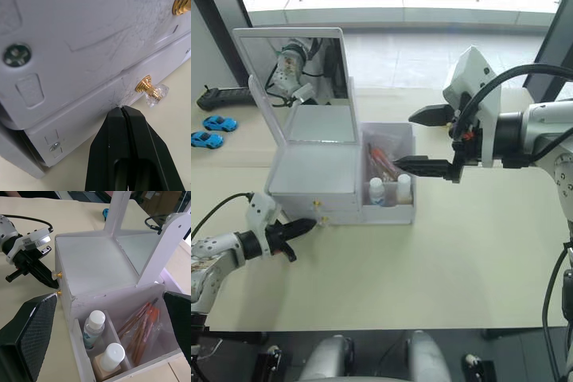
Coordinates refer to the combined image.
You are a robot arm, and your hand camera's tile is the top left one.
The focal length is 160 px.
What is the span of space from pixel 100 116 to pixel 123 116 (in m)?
0.014

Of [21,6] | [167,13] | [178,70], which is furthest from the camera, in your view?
[178,70]

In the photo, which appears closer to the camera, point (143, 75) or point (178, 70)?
point (143, 75)

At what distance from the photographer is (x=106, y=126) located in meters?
0.074

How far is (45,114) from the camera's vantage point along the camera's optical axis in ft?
0.185

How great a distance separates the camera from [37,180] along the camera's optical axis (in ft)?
0.325

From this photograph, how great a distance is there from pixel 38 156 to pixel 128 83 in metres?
0.058

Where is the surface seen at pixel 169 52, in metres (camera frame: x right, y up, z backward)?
(0.045, 0.026, -0.092)

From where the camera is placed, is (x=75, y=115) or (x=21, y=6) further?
(x=75, y=115)

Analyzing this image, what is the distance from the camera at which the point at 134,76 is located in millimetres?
78

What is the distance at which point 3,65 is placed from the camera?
0.035 m

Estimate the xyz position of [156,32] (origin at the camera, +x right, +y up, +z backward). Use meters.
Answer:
(0.025, 0.026, -0.063)

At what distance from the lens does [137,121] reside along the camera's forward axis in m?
0.072

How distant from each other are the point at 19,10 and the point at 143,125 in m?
0.061

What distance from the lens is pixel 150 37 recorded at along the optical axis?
0.063 meters

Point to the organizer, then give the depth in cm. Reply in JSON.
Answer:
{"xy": [71, 60], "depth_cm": 4.7}

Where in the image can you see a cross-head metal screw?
[16,54]

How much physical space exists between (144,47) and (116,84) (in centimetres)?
2.0

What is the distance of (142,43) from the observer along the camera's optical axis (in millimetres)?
62
